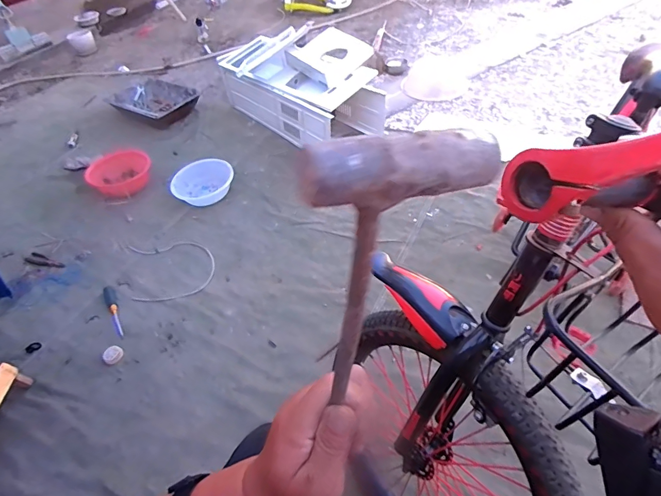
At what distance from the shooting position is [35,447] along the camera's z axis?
1087mm

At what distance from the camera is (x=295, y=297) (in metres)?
1.377

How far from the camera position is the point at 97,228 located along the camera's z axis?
5.613ft

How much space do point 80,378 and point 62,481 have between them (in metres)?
0.295

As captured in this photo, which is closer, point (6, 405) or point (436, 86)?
point (6, 405)

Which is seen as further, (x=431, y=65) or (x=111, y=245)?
(x=431, y=65)

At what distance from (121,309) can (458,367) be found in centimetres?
122.9

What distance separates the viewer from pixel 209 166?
1.761 m

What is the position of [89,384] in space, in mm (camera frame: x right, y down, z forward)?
(-706, 402, 1204)

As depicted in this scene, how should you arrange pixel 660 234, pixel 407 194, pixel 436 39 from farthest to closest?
pixel 436 39
pixel 660 234
pixel 407 194

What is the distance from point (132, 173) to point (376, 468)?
1.686 meters

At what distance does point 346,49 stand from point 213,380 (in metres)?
1.489

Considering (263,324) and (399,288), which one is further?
(263,324)

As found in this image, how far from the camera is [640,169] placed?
0.498 feet

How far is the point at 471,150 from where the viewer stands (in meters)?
0.145

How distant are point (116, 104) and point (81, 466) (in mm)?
1998

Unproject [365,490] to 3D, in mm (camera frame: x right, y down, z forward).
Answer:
(72, 491, 831)

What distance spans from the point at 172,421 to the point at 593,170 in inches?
47.98

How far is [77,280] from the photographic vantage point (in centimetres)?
155.1

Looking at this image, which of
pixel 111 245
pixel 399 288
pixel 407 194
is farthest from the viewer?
pixel 111 245

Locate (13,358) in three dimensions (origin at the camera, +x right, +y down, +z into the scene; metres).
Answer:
(-0.980, 0.340, 1.268)

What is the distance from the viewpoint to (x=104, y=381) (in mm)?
1203

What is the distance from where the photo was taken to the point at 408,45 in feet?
8.327
